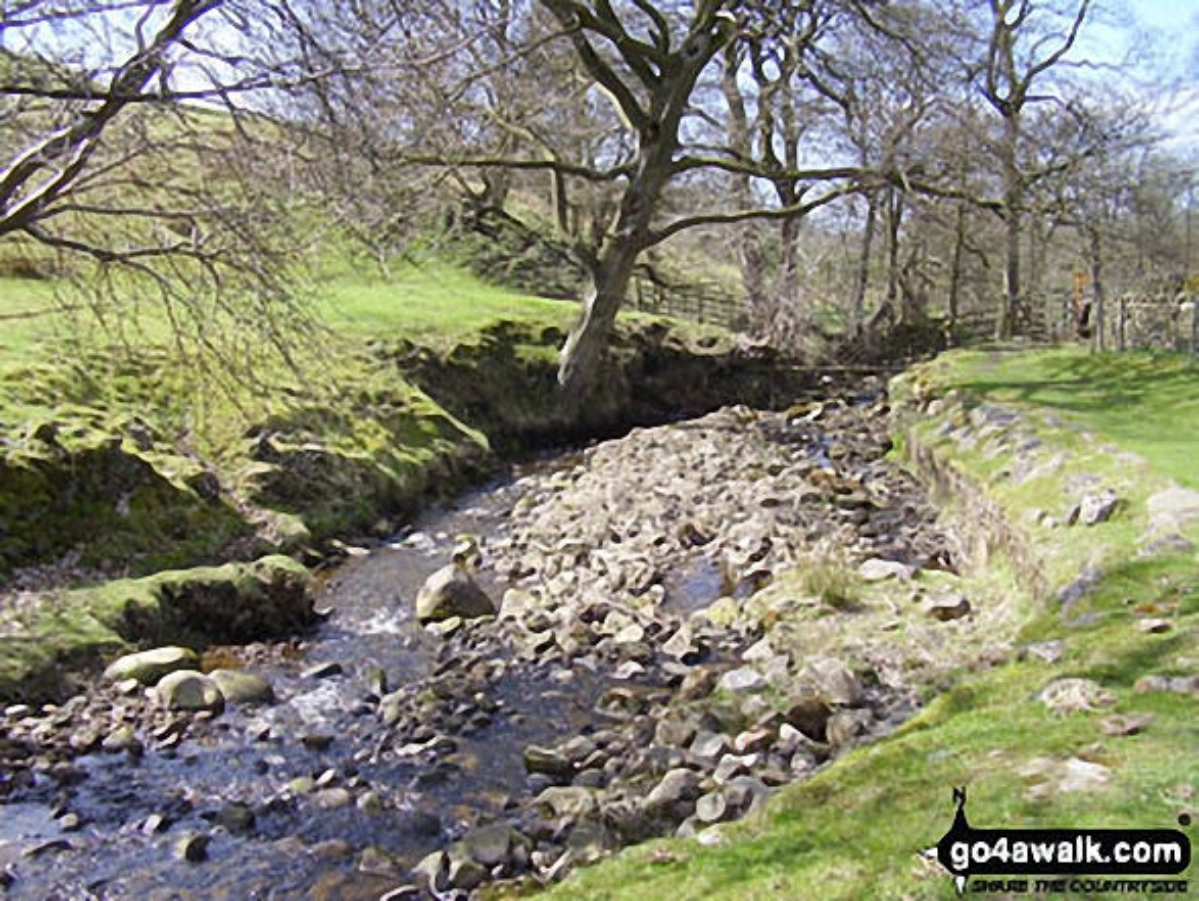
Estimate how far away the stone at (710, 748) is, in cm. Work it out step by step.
Endpoints: (689, 747), (727, 747)
Actual size ≈ 21.2 cm
Size in the image = 727 - 689 = 38 px
Focal length ≈ 1040 px
Depth = focal length × actual size / size in the image = 1040 × 21.2 / 38 = 580.2 cm
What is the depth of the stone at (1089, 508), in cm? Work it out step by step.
Endpoints: (1071, 510), (1118, 508)
Actual size ≈ 34.4 cm
Size in the image = √((1118 - 1071)² + (510 - 508)²) = 47 px
Depth = focal length × actual size / size in the image = 1040 × 34.4 / 47 = 761.2 cm
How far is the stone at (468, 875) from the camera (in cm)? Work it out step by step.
Endpoints: (449, 875), (487, 875)
Actual size ≈ 17.3 cm
Size in the image = 487 - 449 = 38 px
Depth = focal length × actual size / size in the image = 1040 × 17.3 / 38 = 473.5 cm
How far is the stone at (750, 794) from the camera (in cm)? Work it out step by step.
Endpoints: (729, 806), (764, 783)
Actual size ≈ 20.1 cm
Size in the image = √((764 - 729)² + (806 - 783)²) = 42 px
Depth = focal length × actual size / size in the image = 1040 × 20.1 / 42 = 497.7 cm
